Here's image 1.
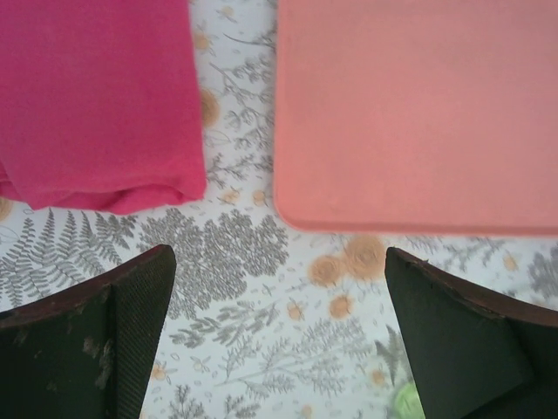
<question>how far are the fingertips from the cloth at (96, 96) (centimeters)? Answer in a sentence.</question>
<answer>Measured at the fingertips, my distance to the cloth at (96, 96) is 23.1 cm.</answer>
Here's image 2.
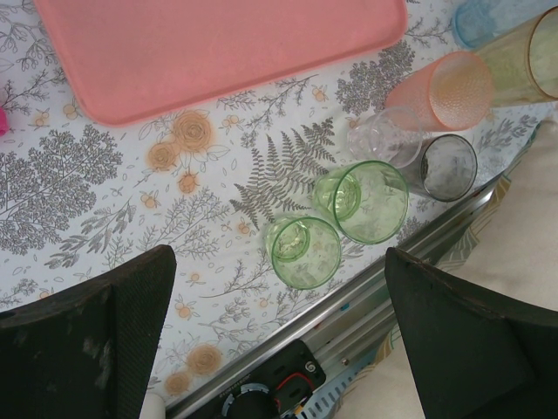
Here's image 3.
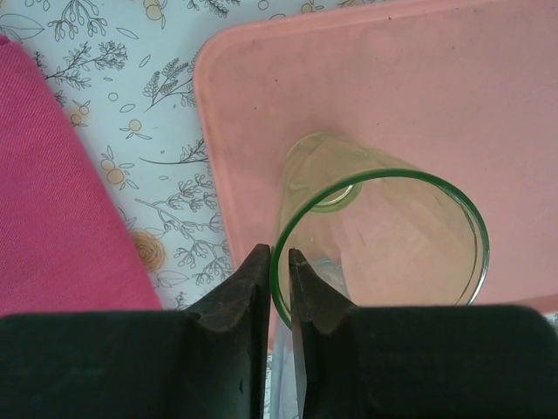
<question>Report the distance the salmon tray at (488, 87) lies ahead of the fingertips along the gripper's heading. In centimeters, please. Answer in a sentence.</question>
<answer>Projected onto the approach axis, the distance from the fingertips to the salmon tray at (488, 87) comes to 14.2 cm.</answer>
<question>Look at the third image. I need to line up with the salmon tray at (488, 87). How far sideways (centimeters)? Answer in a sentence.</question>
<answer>The left/right displacement of the salmon tray at (488, 87) relative to the tool tip is 14.8 cm to the right.</answer>
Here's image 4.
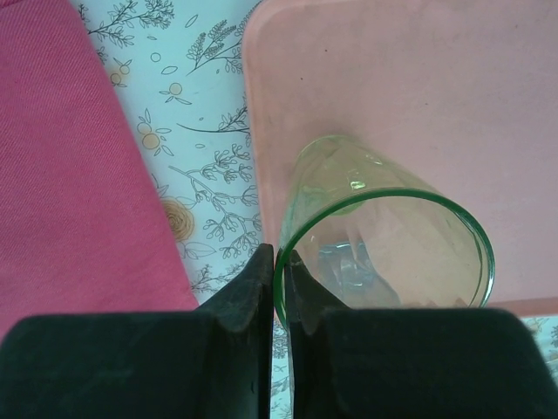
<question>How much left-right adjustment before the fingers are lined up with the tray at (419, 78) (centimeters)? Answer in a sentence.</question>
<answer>Relative to the jaws, the side-to-side position of the tray at (419, 78) is 9.3 cm to the right.</answer>
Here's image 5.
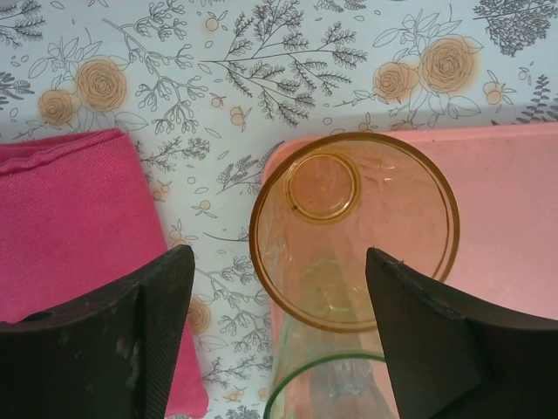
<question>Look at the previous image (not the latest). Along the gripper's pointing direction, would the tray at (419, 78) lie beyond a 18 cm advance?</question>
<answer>No</answer>
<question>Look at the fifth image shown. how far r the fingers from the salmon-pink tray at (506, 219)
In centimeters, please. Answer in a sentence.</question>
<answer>From the fingertips, the distance to the salmon-pink tray at (506, 219) comes to 22.3 cm.</answer>
